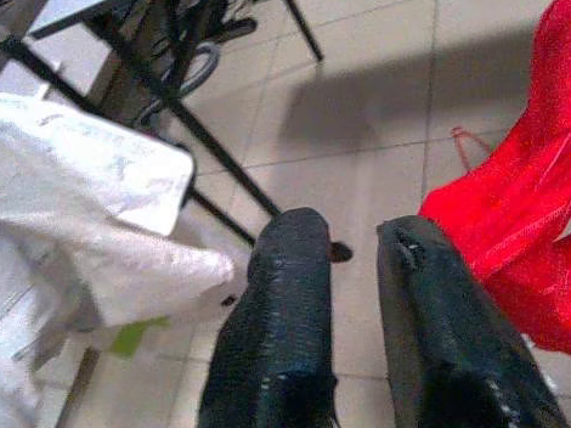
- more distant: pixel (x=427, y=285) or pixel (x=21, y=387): pixel (x=21, y=387)
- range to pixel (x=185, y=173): 63.5 cm
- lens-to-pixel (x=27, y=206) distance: 59.8 cm
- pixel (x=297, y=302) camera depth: 6.6 cm
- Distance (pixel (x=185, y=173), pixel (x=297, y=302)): 58.7 cm
